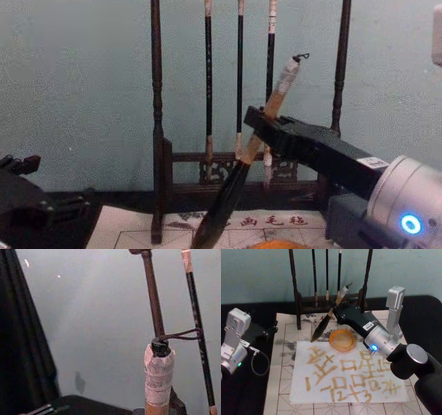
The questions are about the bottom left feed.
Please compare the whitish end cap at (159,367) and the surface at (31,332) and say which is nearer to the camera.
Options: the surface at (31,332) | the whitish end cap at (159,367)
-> the whitish end cap at (159,367)
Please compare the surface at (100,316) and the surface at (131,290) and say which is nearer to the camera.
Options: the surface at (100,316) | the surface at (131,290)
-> the surface at (131,290)
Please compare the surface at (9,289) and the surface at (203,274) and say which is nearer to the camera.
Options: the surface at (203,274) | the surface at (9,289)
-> the surface at (203,274)
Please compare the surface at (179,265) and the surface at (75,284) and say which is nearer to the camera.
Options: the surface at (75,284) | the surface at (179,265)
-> the surface at (179,265)
